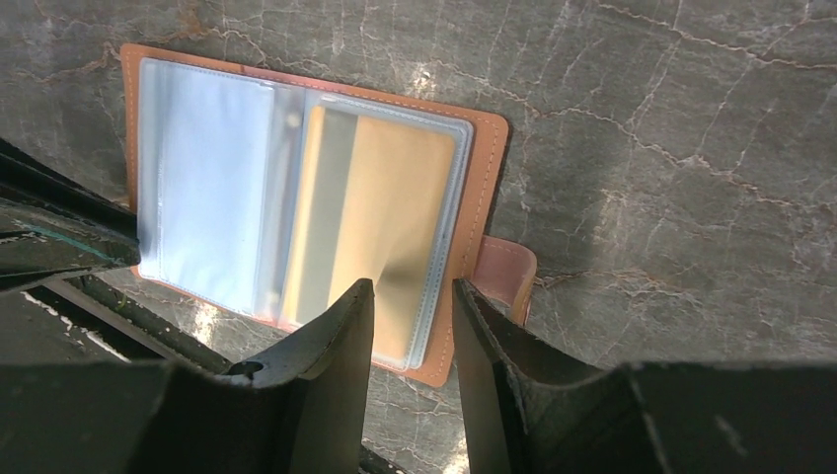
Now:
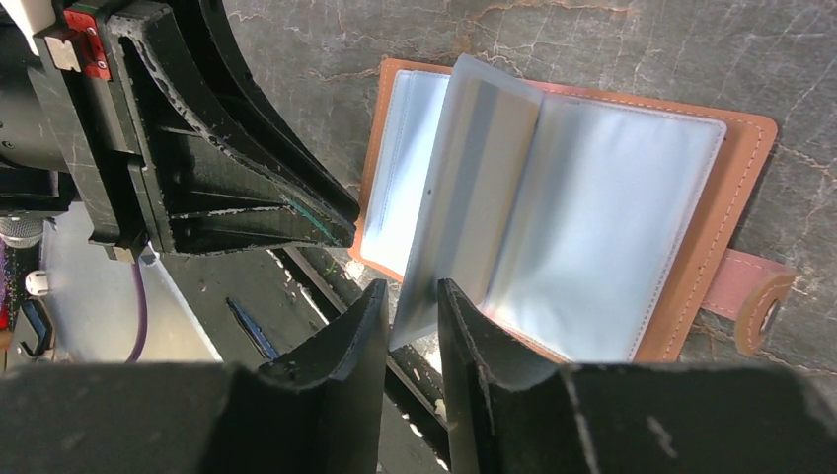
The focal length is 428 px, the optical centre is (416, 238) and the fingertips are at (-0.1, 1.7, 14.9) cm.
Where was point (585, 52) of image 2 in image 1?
[312, 17]
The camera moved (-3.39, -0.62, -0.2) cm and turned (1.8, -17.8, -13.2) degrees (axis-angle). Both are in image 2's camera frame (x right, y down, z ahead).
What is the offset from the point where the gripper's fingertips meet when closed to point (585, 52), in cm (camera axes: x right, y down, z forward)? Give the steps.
Match in image 1: (312, 17)
Lens distortion: small
With the camera's turn undone = (312, 17) rotated by (-1.8, 17.8, 13.2) degrees = (497, 33)
Disparity in x = 497 - 585 = -88 px
Pixels from centre = 497 - 416 = 81 px
Depth = (focal length · move right - pixels from centre · move ahead) / disparity = (428 · (-3.39) - 81 · (-0.2)) / (-88) = (-1450.92 - (-16.2)) / (-88) = -1434.72 / (-88) = 16.3 cm
Right of the camera = (x - centre x) · depth / focal length = (585 - 416) · 16.3 / 428 = 6.4 cm
Down from the camera = (y - centre y) · depth / focal length = (52 - 238) · 16.3 / 428 = -7.1 cm
From the fingertips = (right, down, depth) - fingertips = (6.4, -7.1, 16.3) - (-0.1, 1.7, 14.9) = (6.5, -8.8, 1.4) cm
If I closed now, would that point be between the fingertips? no
